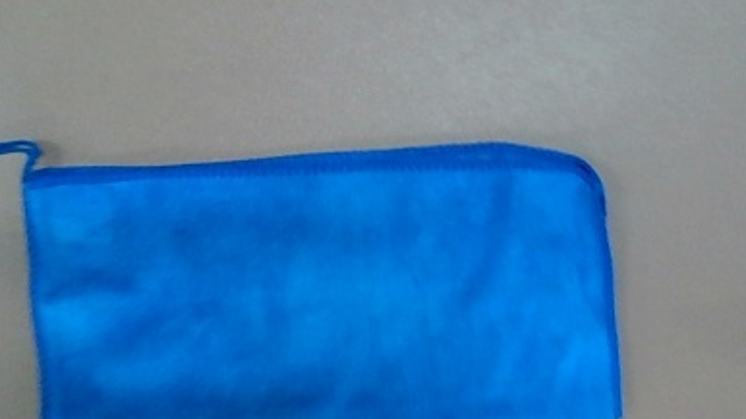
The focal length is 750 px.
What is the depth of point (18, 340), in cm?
37.5
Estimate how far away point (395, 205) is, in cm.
36.5
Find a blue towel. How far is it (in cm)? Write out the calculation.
Location: (393, 294)
Opposite edges: (31, 296), (613, 296)
Size in pixels = 613 − 31 = 582 px
Physical size ≈ 29.0 cm
Distance from the camera = focal length × physical size / size in pixels = 750 × 29.0 / 582 = 37.4 cm
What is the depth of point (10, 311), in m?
0.372
